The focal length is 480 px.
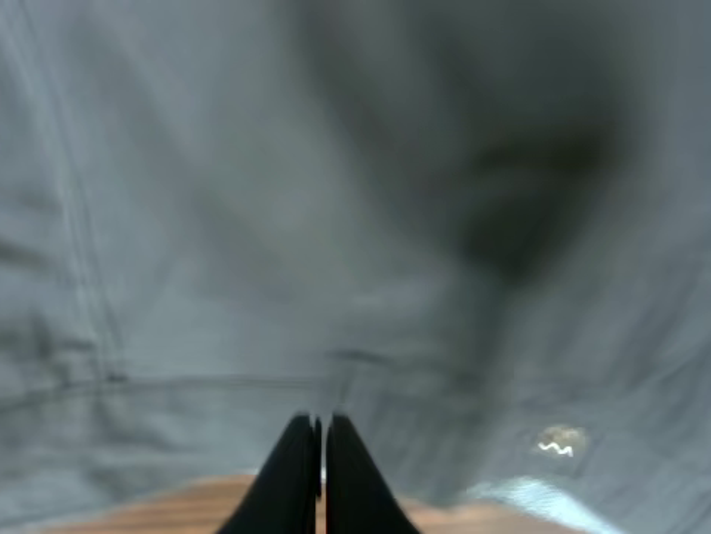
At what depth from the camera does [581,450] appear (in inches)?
7.94

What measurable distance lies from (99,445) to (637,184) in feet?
0.591

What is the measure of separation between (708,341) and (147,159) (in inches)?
8.20

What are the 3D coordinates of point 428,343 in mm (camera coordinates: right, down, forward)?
(23, 24, 155)

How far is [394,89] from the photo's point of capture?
0.117m

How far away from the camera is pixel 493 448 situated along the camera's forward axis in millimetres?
187

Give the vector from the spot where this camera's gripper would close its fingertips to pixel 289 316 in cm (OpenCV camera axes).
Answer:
(-1.2, -2.0, 4.2)

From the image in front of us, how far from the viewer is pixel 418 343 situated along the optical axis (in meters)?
0.154

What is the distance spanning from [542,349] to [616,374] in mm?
39

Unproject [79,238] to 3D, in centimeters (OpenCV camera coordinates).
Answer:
(-6.7, -0.7, 11.2)

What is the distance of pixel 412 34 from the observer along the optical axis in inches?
4.43

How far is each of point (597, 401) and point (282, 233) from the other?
0.143 metres

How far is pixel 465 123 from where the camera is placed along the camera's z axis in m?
0.126

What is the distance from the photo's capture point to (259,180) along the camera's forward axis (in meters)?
0.118

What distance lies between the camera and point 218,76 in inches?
4.15

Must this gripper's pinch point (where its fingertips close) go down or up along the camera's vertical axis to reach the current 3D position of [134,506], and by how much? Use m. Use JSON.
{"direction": "down", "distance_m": 0.045}

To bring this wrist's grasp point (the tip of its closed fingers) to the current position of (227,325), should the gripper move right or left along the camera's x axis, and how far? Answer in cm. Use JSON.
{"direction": "left", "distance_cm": 2.9}

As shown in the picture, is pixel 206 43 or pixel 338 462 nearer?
pixel 338 462

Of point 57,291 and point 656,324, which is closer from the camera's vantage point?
point 57,291

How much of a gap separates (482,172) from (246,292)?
72mm

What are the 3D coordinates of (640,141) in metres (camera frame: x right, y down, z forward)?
(0.082, -0.036, 0.143)

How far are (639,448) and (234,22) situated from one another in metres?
0.225

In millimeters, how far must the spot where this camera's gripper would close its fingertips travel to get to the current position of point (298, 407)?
60

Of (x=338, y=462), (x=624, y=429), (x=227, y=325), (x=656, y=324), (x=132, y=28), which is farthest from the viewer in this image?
(x=624, y=429)

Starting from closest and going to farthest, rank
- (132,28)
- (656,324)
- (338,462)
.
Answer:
(338,462) → (132,28) → (656,324)

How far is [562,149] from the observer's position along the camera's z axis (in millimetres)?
137
